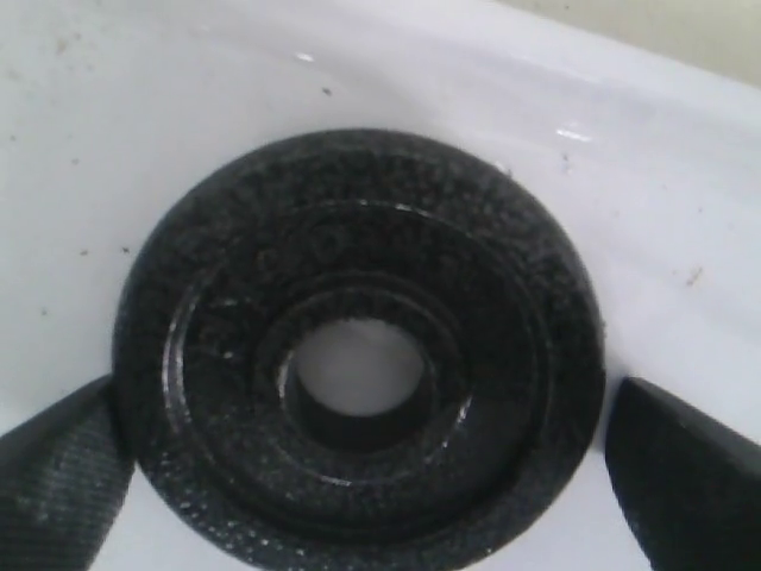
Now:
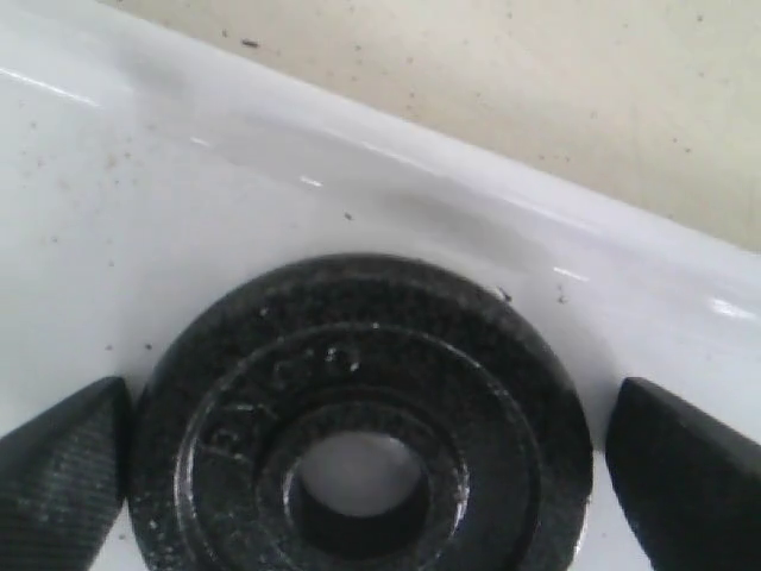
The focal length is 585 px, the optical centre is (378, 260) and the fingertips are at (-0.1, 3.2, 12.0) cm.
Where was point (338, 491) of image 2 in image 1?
[338, 390]
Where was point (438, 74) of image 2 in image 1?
out of view
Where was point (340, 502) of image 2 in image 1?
[341, 402]
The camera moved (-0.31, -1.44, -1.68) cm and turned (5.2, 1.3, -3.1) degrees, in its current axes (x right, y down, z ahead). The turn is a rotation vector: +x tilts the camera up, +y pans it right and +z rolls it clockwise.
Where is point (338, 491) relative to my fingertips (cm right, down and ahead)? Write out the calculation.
Same point in image 1: (338, 390)
Lens distortion: small
With the camera's turn undone = (338, 390) rotated by (-5.2, -1.3, 3.1) degrees = (315, 445)
Disparity in y = 445 - 491 = -46 px
Pixels from centre = 445 - 260 = 185 px
Depth = (focal length * move down - pixels from centre * move ahead) / disparity = (585 * (-1.44) - 185 * (-1.68)) / (-46) = (-842.4 - (-310.8)) / (-46) = -531.6 / (-46) = 11.6 cm
Right of the camera = (x - centre x) * depth / focal length = (338 - 378) * 11.6 / 585 = -0.8 cm
Down from the camera = (y - centre y) * depth / focal length = (491 - 260) * 11.6 / 585 = 4.6 cm
From the fingertips = (right, down, depth) - fingertips = (-0.8, 4.6, 11.6) - (-0.1, 3.2, 12.0) = (-0.7, 1.4, -0.4) cm
Between the fingers? maybe
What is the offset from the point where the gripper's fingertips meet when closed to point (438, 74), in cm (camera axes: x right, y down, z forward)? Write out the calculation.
Same point in image 1: out of view, so can't triangulate
Depth ≈ 10.3 cm
Right of the camera = (x - centre x) * depth / focal length = (438 - 378) * 10.3 / 585 = 1.1 cm
Down from the camera = (y - centre y) * depth / focal length = (74 - 260) * 10.3 / 585 = -3.3 cm
From the fingertips = (right, down, depth) - fingertips = (1.1, -3.3, 10.3) - (-0.1, 3.2, 12.0) = (1.2, -6.5, -1.7) cm
Between the fingers? no
